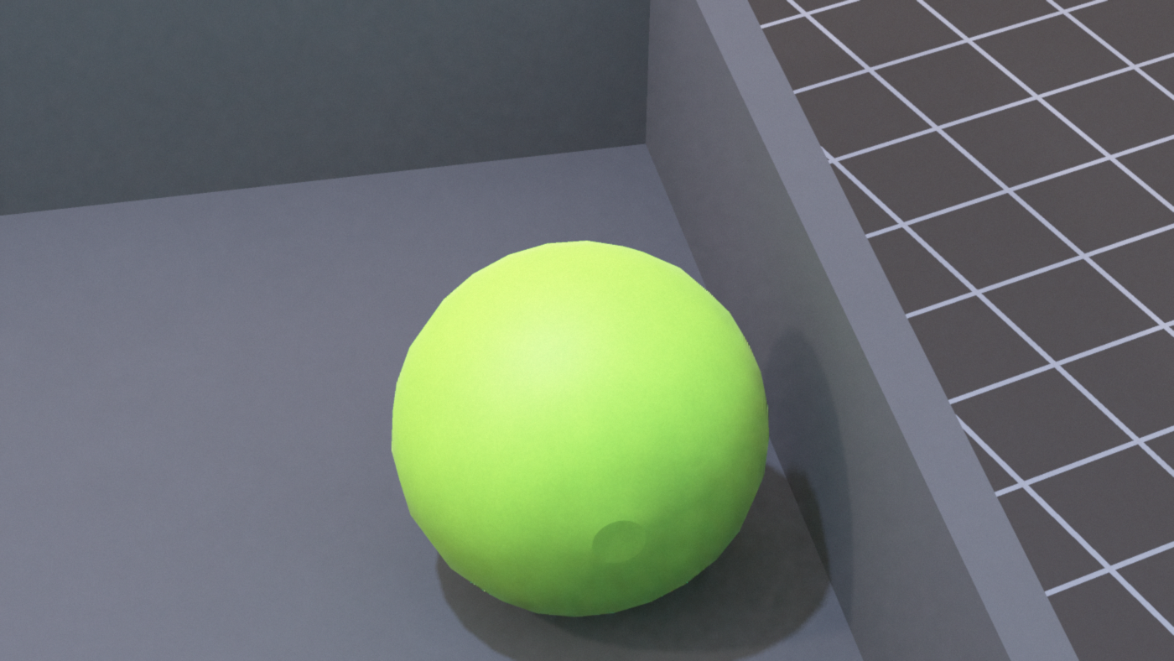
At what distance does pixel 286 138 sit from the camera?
0.795 meters

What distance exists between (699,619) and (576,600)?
4.0 centimetres

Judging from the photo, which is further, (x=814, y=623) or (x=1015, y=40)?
(x=1015, y=40)

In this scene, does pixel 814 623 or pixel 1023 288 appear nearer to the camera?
pixel 814 623

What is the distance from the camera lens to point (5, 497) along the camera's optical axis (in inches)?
27.58

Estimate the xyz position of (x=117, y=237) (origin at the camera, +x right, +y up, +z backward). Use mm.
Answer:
(-121, 24, -783)

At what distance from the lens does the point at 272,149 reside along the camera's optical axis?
796 millimetres

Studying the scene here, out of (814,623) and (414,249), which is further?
(414,249)

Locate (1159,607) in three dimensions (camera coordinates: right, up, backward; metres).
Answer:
(0.129, -0.062, -0.681)

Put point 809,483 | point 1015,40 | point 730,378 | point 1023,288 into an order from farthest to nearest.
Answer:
point 1015,40, point 1023,288, point 809,483, point 730,378

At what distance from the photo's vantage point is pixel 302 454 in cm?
71.4

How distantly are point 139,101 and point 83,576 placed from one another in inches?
5.93

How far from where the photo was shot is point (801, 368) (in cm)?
68.4

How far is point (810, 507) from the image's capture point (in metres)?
0.691

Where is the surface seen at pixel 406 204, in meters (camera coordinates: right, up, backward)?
(-0.047, 0.033, -0.796)

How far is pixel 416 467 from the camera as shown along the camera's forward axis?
0.638m

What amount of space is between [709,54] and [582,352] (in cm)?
13.7

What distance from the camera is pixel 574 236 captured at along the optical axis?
2.578 ft

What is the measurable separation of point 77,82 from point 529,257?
6.99 inches

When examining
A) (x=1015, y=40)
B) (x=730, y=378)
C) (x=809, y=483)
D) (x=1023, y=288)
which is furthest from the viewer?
(x=1015, y=40)

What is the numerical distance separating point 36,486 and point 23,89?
0.386 feet

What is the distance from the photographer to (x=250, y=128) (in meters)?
0.790

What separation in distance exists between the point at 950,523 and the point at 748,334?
0.150 metres
